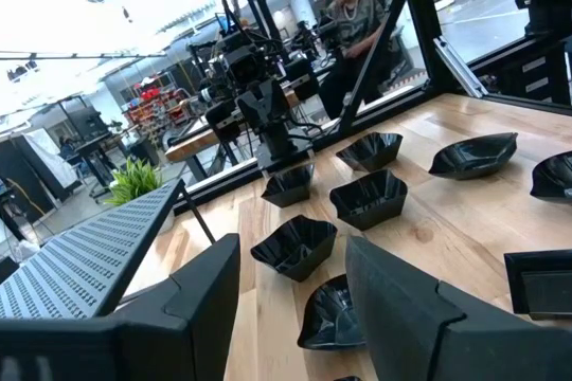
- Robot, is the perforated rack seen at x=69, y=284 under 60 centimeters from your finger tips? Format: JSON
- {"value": true}
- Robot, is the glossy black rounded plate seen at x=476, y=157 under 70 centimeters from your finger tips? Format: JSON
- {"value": true}
